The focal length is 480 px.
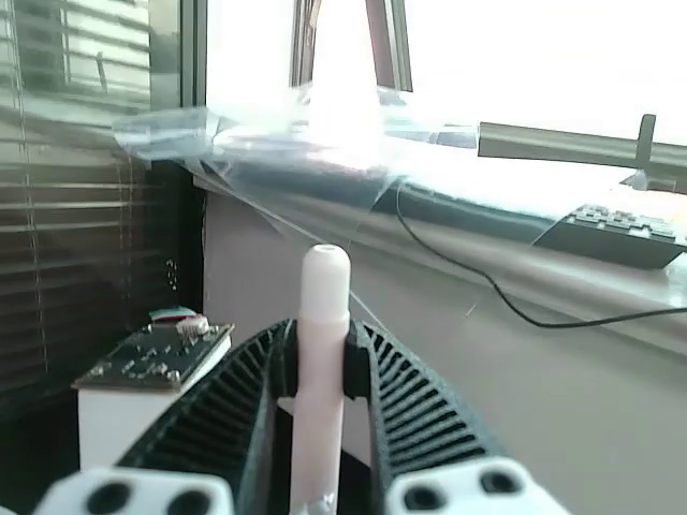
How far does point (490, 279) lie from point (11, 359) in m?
0.515

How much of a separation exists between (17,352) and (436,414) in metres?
0.593

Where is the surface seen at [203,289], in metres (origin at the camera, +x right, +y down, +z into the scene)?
(-0.212, 0.043, 0.671)

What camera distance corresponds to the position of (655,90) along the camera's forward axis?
0.510 metres

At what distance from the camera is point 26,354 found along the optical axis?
0.542 m

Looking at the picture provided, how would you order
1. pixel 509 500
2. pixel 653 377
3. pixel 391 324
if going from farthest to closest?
pixel 391 324
pixel 653 377
pixel 509 500

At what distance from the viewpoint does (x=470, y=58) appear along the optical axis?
2.015ft

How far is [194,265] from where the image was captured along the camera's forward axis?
66.2 centimetres

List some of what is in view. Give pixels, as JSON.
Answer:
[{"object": "bright window", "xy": [515, 64]}]

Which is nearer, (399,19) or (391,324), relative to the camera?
(391,324)

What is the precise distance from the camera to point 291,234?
1.592 feet

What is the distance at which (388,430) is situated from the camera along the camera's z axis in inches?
3.49

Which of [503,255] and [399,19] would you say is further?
[399,19]

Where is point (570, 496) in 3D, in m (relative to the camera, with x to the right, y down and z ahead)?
(0.169, 0.188, 0.382)

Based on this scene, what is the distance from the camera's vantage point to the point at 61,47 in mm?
509

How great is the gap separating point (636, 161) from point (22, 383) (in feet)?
2.374

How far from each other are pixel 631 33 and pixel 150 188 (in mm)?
576

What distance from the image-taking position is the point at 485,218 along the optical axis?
0.363 m
